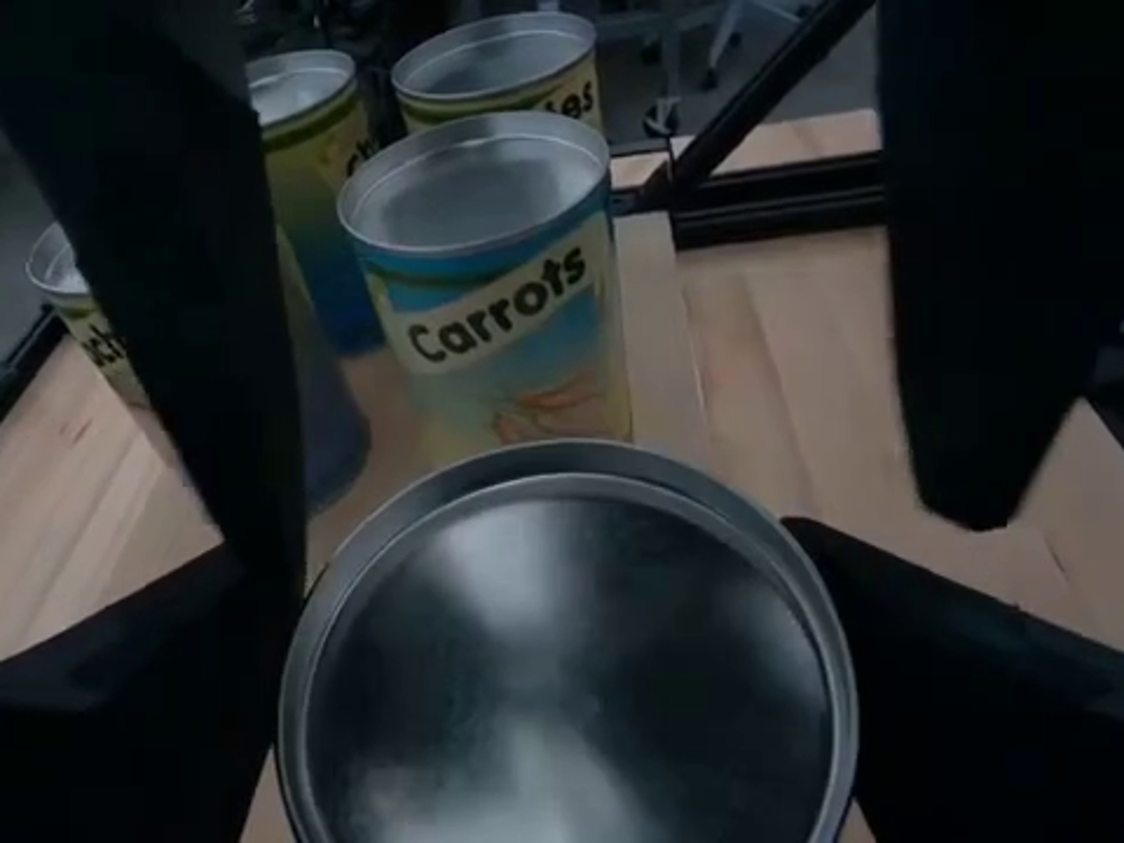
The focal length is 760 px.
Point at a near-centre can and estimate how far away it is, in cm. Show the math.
Pixel: (474, 207)
Endpoints: (375, 301), (614, 269)
Apparent size = √((614 − 375)² + (301 − 269)²) = 241 px
Real size ≈ 6.0 cm
Depth = focal length × real size ÷ apparent size = 760 × 6.0 ÷ 241 = 18.9 cm
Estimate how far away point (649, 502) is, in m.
0.099
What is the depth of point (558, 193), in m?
0.175
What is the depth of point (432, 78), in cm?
24.4
